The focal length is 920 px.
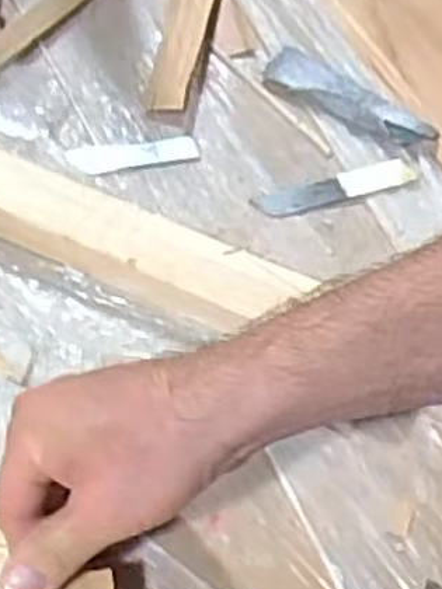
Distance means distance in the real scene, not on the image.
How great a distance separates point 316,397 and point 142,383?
6.8cm

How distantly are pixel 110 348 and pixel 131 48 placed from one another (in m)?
0.242

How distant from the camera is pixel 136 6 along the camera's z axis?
2.208 feet

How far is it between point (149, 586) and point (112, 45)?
1.231 feet

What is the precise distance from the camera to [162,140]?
0.596 m

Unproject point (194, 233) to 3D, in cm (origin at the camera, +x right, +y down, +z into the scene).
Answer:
(-1.5, -3.3, 52.6)

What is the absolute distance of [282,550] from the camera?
1.453 feet

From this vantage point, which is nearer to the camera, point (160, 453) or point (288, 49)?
point (160, 453)

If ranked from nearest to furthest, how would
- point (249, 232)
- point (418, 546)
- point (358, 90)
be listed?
point (418, 546), point (249, 232), point (358, 90)

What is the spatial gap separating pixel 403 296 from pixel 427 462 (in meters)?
0.155

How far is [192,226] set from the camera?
540 mm

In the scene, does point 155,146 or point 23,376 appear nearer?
point 23,376

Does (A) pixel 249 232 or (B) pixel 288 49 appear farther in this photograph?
(B) pixel 288 49

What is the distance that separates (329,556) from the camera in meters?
0.444

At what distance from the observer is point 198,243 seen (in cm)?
52.1

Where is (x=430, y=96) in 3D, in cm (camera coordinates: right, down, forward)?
(13.2, -12.4, 61.8)

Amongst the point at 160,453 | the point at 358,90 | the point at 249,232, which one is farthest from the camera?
the point at 358,90

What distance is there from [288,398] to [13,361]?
0.629 feet

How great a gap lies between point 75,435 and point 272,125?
0.315 metres

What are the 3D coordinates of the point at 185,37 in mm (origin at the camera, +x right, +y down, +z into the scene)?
(-25, -172, 648)

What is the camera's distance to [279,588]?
43.1 centimetres

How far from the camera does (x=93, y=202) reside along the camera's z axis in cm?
53.2

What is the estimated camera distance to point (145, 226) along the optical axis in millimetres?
525
